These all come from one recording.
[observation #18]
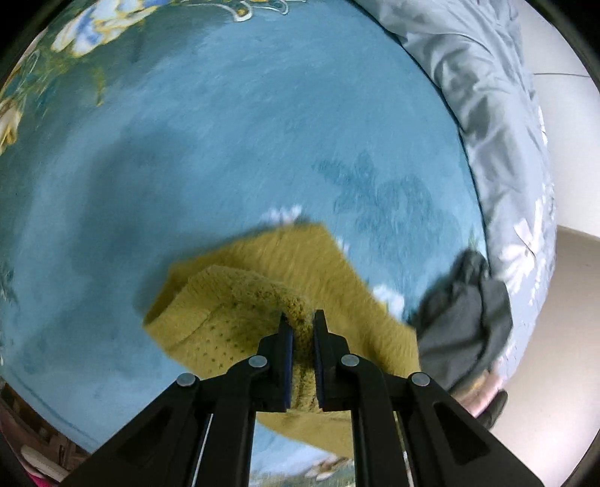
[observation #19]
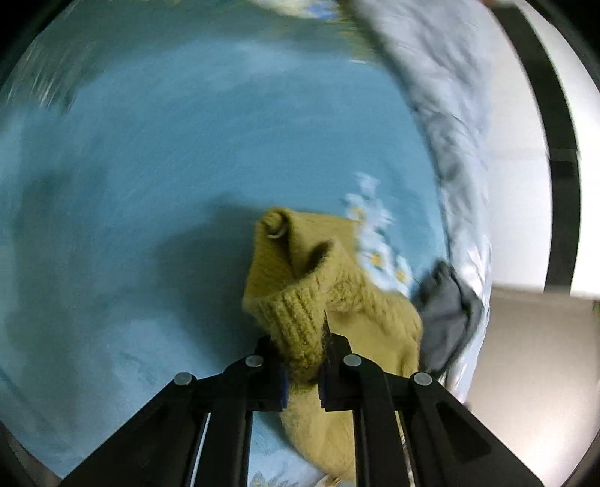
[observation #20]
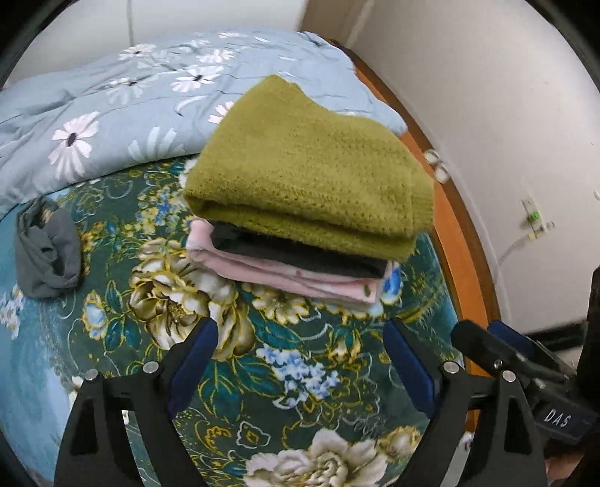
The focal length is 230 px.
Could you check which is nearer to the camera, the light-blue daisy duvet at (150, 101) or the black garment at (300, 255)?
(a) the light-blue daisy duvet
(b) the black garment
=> (b) the black garment
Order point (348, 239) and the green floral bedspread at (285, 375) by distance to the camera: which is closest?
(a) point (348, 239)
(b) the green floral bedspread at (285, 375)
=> (a) point (348, 239)
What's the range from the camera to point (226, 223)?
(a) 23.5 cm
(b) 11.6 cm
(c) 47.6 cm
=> (a) 23.5 cm
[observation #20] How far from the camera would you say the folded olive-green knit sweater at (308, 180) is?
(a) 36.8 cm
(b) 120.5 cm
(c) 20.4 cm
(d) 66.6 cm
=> (c) 20.4 cm
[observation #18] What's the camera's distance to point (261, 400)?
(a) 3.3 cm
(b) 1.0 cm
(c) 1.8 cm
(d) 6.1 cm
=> (d) 6.1 cm
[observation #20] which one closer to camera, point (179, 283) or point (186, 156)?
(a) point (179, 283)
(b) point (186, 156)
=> (a) point (179, 283)
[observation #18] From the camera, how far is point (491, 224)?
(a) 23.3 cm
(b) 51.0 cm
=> (a) 23.3 cm
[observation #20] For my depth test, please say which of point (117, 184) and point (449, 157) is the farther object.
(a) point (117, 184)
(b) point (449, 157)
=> (b) point (449, 157)
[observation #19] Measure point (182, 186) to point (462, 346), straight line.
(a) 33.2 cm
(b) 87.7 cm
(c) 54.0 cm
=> (c) 54.0 cm
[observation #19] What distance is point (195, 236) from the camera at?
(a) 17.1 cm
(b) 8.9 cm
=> (a) 17.1 cm
